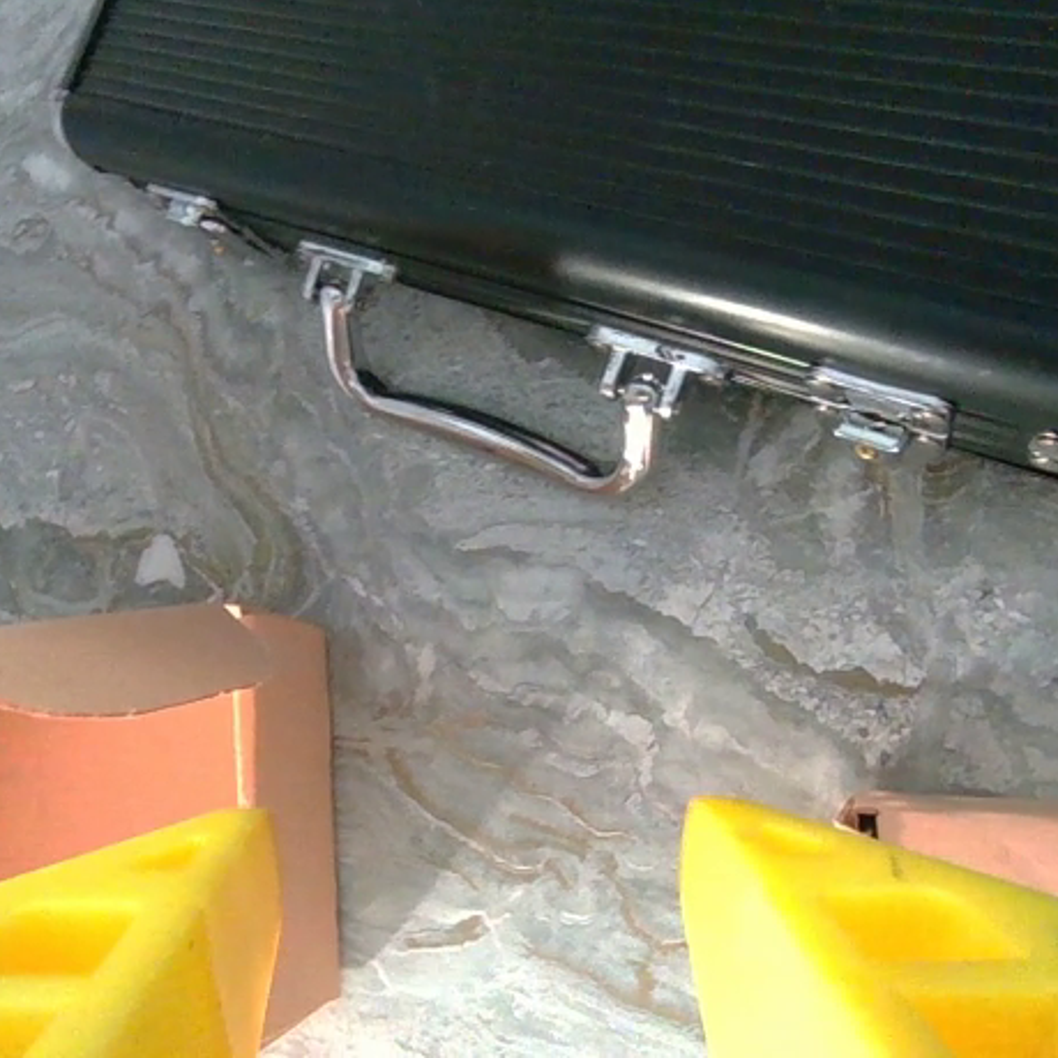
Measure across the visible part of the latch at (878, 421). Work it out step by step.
Physical size ≈ 2.6 cm
Endpoints: (816, 404), (947, 440)
Size in pixels = sqrt((947 - 816)^2 + (440 - 404)^2) = 136 px
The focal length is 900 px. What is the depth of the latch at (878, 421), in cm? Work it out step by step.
Depth = focal length * physical size / size in pixels = 900 * 2.6 / 136 = 17.2 cm
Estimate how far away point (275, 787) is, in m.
0.229
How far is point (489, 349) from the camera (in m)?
0.261
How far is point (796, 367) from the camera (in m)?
0.178
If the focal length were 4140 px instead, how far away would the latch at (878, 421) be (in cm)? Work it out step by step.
Depth = focal length * physical size / size in pixels = 4140 * 2.6 / 136 = 79.1 cm
